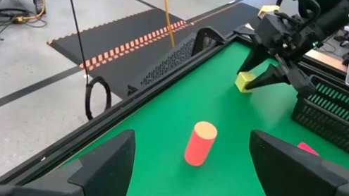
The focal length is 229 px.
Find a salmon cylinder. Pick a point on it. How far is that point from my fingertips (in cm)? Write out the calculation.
Where the fingertips would meet: at (191, 143), depth ≈ 11.0 cm
Salmon cylinder: at (199, 143), depth ≈ 28.8 cm
Ahead = object depth − fingertip depth = 28.8 − 11.0 = 17.8 cm
Right of the fingertips ≈ 2.7 cm
Down from the fingertips ≈ 3.2 cm
Straight-line distance = √(ahead² + right² + down²) = √(17.8² + 2.7² + 3.2²) = 18.3 cm
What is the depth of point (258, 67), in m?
0.545
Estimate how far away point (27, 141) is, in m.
1.248
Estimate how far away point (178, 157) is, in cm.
32.3
